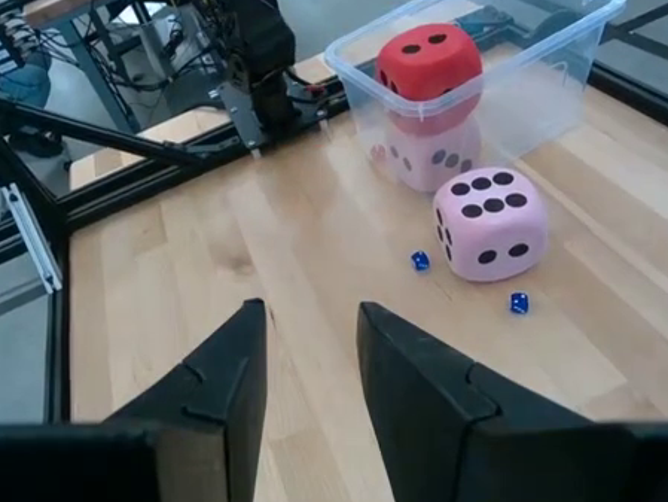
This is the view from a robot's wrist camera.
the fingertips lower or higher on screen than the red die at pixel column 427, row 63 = lower
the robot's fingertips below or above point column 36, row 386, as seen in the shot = above
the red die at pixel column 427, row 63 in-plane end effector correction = right by 13 cm; up by 5 cm
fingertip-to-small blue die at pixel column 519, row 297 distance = 39 cm
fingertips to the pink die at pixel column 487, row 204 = 37 cm
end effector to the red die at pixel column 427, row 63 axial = 38 cm
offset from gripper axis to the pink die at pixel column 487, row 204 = right by 18 cm; down by 6 cm
